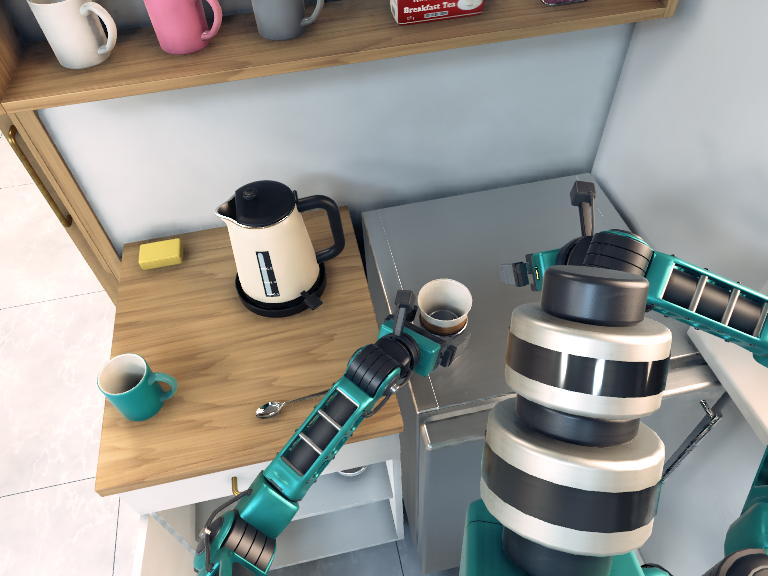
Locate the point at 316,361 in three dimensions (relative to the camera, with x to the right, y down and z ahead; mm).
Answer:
(-122, 133, 1030)

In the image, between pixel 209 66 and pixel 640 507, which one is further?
pixel 209 66

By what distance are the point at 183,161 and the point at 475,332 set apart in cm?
66.1

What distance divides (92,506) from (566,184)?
5.402 feet

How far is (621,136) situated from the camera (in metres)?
1.227

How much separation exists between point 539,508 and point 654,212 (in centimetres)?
101.3

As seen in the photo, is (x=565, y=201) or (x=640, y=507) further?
(x=565, y=201)

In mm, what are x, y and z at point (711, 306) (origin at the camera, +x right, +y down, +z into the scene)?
(348, 20, 605)

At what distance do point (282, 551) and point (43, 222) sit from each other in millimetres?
1928

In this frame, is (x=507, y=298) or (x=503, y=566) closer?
(x=503, y=566)

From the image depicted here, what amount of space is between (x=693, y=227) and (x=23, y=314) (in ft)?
7.616

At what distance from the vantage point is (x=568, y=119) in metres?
1.248

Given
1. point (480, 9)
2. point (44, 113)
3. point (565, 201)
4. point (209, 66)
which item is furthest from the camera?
point (565, 201)

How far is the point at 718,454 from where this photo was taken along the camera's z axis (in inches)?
43.41

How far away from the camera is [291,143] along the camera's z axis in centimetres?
114.7

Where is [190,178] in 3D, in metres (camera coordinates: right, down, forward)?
(-0.394, -0.223, 1.159)

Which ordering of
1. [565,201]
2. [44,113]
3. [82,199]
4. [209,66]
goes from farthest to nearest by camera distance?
[565,201] > [82,199] > [44,113] > [209,66]

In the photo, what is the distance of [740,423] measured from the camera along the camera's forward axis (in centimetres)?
102.4

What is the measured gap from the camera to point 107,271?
50.51 inches

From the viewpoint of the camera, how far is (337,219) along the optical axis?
104.3 centimetres

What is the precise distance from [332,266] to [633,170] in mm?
669

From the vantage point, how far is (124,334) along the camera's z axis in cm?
108.7

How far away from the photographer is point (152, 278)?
46.33 inches
